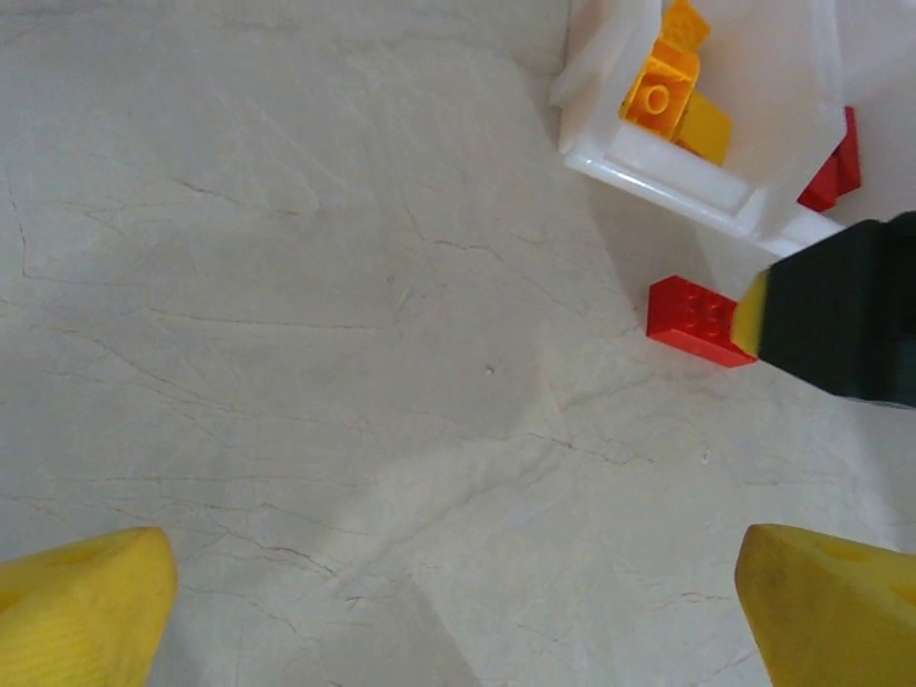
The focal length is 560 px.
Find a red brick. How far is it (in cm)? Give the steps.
Position in the image: (696, 317)
Opposite edges: (690, 354), (714, 293)
Span in pixels = sqrt((714 - 690)^2 + (354 - 293)^2) = 66 px
True span: about 3.5 cm
Depth = focal length * true span / span in pixels = 560 * 3.5 / 66 = 29.7 cm
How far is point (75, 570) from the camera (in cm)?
7.4
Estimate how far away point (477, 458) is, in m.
0.248
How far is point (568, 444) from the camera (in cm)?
26.9
